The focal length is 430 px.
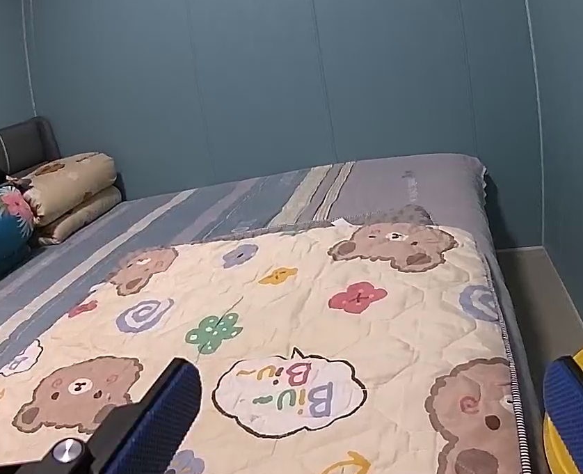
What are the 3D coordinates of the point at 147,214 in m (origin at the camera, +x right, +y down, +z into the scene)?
(-0.628, -0.097, 1.778)

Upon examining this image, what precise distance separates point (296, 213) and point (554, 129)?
37.86 inches

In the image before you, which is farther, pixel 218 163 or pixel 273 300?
pixel 218 163

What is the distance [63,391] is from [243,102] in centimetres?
153.8

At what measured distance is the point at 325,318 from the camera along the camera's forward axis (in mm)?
601

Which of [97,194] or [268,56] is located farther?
[97,194]

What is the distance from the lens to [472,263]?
0.649 metres

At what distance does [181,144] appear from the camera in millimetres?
2045

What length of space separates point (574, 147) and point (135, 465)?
137.8 centimetres

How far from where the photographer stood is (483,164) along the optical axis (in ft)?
5.311

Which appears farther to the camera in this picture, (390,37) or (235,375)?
(390,37)

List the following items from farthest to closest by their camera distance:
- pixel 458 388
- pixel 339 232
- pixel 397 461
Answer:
pixel 339 232 > pixel 458 388 > pixel 397 461

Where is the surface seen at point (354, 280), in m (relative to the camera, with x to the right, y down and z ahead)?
(0.099, 0.069, 0.674)

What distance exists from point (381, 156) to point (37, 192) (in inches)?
59.90

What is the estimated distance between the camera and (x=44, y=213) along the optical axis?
1657mm

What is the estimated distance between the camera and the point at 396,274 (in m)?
0.652

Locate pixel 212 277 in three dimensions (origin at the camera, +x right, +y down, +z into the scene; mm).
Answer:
(-156, 78, 828)

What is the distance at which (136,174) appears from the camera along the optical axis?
7.213ft

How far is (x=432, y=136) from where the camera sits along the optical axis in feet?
5.421

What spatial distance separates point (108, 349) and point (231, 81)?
146.5 cm

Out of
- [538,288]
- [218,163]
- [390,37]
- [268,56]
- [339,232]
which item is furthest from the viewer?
[218,163]

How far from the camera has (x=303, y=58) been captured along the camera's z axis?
1.703 metres

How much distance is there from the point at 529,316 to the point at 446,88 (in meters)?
0.940
